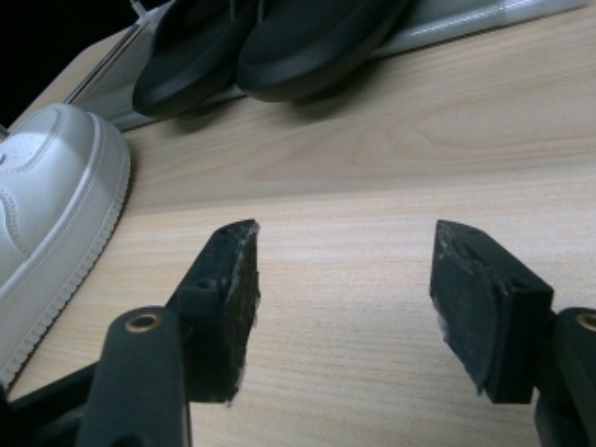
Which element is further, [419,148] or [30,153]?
[30,153]

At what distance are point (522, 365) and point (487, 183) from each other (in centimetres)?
9.1

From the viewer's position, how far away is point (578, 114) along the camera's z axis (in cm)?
14.5

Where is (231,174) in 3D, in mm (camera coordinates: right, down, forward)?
(-37, -28, 230)

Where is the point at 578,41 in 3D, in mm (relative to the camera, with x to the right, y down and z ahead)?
(118, -77, 166)

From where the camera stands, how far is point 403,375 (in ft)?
0.395

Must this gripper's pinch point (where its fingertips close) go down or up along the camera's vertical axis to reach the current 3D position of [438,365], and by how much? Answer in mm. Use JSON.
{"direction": "down", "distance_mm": 35}

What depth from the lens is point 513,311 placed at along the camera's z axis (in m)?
0.067

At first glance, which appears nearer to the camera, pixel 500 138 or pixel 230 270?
pixel 230 270

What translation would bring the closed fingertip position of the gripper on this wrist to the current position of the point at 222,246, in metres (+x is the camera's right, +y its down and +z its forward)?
(-0.029, -0.001, -0.022)

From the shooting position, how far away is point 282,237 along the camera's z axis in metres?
0.180

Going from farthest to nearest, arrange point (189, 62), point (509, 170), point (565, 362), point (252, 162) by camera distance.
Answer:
point (189, 62)
point (252, 162)
point (509, 170)
point (565, 362)

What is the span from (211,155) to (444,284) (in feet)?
0.629

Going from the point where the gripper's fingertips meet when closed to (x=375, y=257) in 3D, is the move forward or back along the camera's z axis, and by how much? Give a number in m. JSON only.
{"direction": "forward", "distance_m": 0.038}

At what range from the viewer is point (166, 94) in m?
0.253

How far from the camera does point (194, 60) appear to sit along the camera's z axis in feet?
0.831

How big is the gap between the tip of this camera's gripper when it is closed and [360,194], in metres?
0.066

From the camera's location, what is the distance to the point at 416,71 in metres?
0.207

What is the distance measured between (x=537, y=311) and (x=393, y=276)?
76 mm

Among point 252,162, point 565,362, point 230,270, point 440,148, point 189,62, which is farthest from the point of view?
point 189,62

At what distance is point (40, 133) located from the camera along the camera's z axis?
25.8 cm

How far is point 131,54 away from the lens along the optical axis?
0.476 metres

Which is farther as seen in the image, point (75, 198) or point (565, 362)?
point (75, 198)

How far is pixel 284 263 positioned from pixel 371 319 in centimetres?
4.8

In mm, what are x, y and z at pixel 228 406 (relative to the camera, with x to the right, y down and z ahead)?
(-24, 64, 142)

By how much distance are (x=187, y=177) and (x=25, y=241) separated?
0.299 feet

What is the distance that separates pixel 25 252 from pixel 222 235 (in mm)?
173
